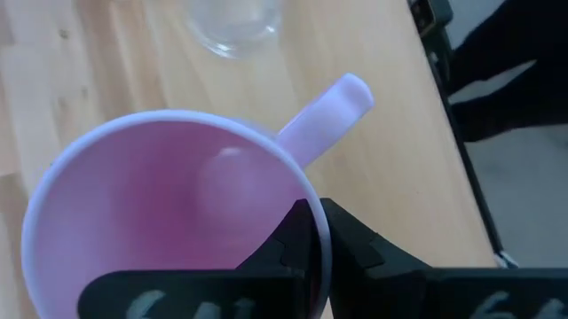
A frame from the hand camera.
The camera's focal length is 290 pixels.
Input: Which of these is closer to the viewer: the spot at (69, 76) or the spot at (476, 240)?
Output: The spot at (476, 240).
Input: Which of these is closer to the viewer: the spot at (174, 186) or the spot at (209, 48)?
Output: The spot at (174, 186).
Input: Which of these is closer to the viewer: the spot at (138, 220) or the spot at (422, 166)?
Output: The spot at (138, 220).
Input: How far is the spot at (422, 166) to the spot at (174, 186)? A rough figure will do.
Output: 171 millimetres.
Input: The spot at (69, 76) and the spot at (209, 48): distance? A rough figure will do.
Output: 240 millimetres.
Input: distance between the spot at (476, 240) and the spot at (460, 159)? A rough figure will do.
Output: 60 millimetres.
